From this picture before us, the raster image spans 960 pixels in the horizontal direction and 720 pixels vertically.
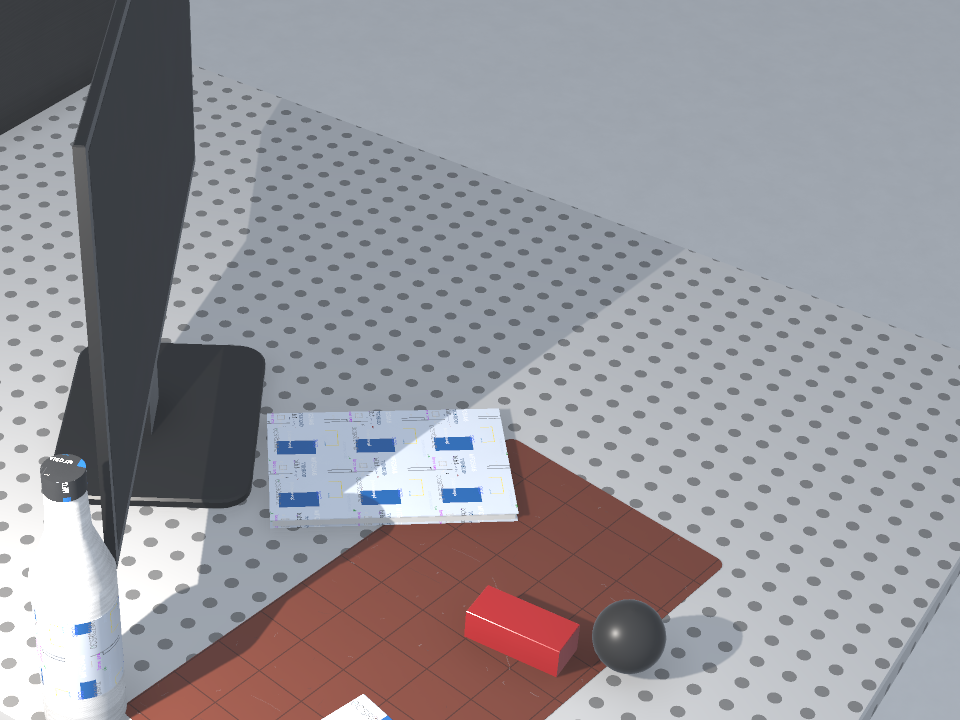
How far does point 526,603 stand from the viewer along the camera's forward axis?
4.825 feet

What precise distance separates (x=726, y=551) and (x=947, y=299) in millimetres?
2125

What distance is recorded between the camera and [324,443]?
1.641m

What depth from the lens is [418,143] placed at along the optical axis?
12.845 ft

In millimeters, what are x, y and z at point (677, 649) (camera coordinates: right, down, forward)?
(155, 227, 1480)

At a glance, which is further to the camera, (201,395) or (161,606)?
(201,395)

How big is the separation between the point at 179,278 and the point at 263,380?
7.58 inches

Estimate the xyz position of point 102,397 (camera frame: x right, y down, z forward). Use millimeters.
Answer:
(-256, 25, 1280)

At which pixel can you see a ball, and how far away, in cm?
[629,636], 141.9 cm

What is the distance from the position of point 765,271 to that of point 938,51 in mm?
1089

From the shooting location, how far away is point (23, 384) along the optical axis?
66.82 inches

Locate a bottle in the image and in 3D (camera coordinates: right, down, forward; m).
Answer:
(75, 603), at (-0.277, 0.167, 1.291)

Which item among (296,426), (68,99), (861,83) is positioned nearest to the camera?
(296,426)

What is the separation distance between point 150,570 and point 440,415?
307 mm

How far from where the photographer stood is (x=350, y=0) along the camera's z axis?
4.422 metres

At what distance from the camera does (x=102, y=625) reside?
1.316 meters

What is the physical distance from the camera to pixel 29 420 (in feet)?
5.437

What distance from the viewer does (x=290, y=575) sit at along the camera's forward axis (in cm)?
152.1

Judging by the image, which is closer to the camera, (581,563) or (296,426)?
(581,563)
